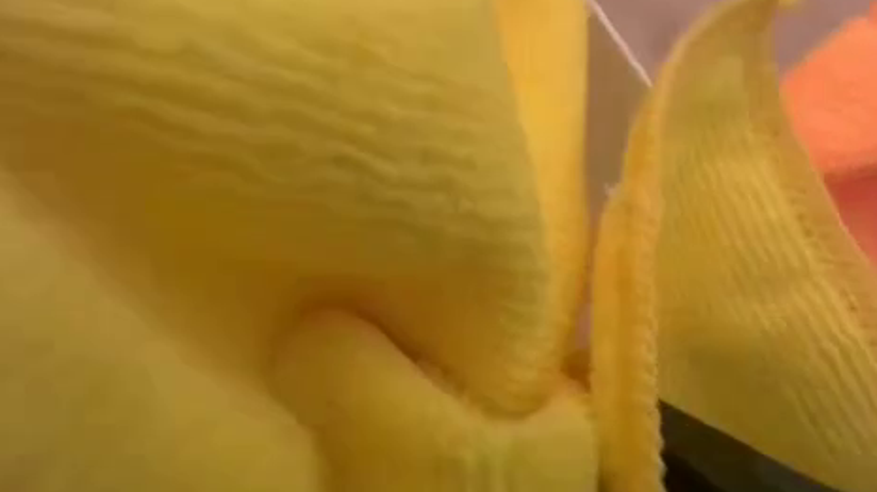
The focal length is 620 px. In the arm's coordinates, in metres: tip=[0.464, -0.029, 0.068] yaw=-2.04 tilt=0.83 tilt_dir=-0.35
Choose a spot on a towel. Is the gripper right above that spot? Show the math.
Towel: pixel (378, 319)
Going straight down, the gripper lands at: (479, 389)
Error right in the picture ≈ -0.010 m
Error up in the picture ≈ -0.004 m
Picture right, in the arm's axes = (cos(yaw), sin(yaw)) = (cos(-2.04), sin(-2.04)) = (-0.452, -0.892)
Picture up, in the arm's axes = (-sin(yaw), cos(yaw)) = (0.892, -0.452)
Move = error right × picture right + error up × picture up = -0.010 × (-0.452, -0.892) + (-0.004) × (0.892, -0.452) = (0.001, 0.011) m
New position = tip + move = (0.464, -0.029) + (0.001, 0.011) = (0.465, -0.018) m
Distance to move = √(0.001² + 0.011²) = 0.011 m
Lined up (within 0.02 m)? 0.011 < 0.02, so yes
